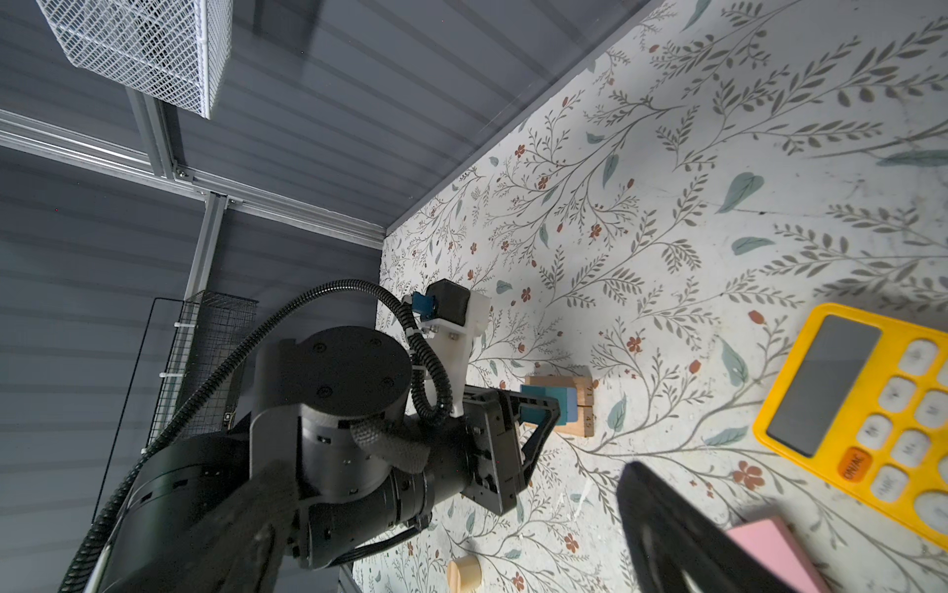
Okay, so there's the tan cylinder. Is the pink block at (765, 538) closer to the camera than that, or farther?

closer

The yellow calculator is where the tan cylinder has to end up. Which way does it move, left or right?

right

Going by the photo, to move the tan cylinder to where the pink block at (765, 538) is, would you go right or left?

right

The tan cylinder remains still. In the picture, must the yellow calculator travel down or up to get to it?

down

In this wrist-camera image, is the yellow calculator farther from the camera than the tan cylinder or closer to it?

closer

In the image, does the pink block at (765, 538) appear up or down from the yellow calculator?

down

